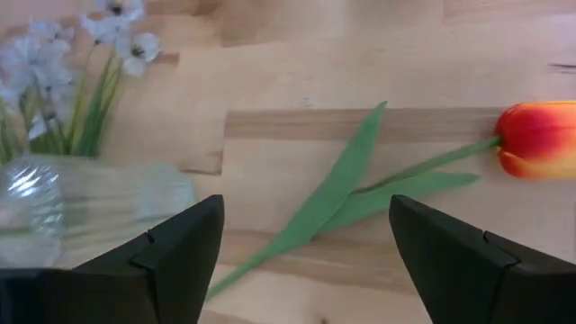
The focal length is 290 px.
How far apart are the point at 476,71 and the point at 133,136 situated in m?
0.227

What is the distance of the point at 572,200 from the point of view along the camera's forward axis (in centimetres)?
13.2

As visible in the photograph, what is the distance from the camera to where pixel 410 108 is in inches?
6.20

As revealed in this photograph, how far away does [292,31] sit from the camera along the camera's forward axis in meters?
0.183

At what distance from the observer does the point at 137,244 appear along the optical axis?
0.070 metres

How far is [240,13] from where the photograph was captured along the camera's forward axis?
197 mm

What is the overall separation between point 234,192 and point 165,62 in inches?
4.38

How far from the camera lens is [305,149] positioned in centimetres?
17.6

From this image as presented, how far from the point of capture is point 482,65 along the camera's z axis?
14.7 centimetres

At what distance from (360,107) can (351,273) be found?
93 millimetres

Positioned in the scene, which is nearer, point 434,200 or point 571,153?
point 571,153

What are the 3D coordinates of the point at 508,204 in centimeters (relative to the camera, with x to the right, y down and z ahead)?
(10.7, 2.2, 14.0)

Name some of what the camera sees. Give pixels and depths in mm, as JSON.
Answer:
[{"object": "orange tulip", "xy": [538, 139], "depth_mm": 123}]

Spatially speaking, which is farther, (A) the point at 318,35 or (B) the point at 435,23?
(A) the point at 318,35

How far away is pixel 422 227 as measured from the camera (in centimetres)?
8.4

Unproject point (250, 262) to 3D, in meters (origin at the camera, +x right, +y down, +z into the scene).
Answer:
(-0.022, 0.065, 0.184)

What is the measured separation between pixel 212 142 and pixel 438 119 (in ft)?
0.451

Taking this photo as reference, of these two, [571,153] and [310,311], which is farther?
[310,311]
